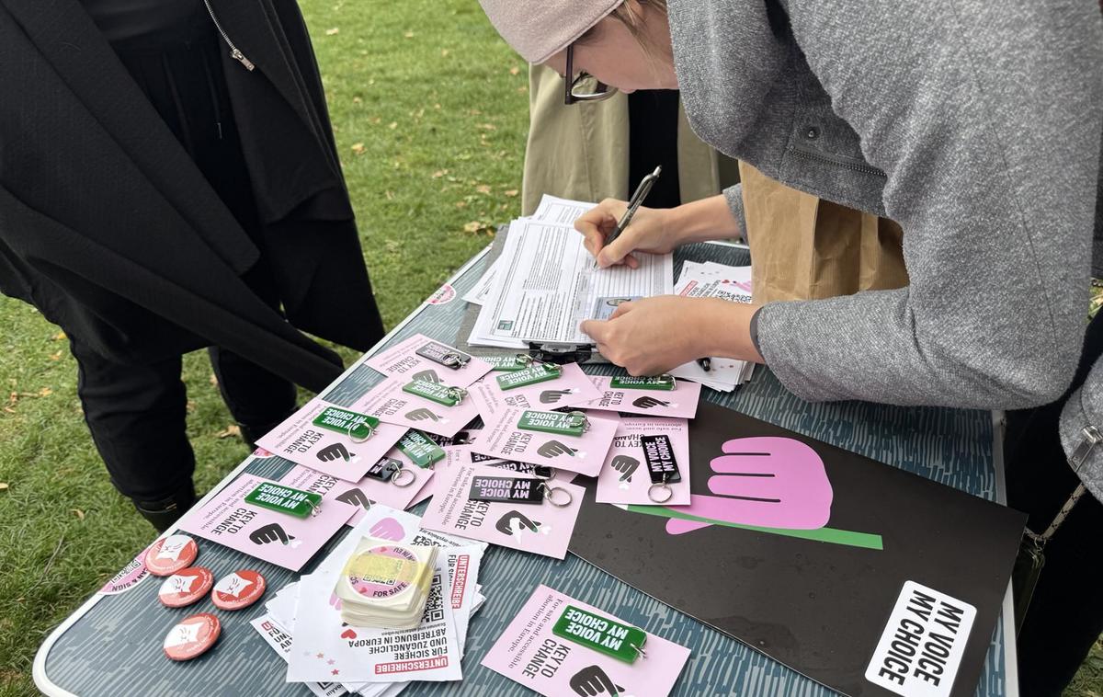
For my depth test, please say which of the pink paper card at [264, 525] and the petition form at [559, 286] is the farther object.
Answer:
The petition form.
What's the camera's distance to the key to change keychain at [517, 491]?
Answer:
Roughly 80.9cm.
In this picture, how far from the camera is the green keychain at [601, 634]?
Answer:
Roughly 70.0cm.
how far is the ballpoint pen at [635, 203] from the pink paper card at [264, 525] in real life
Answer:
Roughly 56.9cm.
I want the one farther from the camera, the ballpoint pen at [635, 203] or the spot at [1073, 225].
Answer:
The ballpoint pen at [635, 203].
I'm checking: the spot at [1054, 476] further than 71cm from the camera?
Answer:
Yes.
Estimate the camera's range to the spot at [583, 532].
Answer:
Roughly 78.1cm.
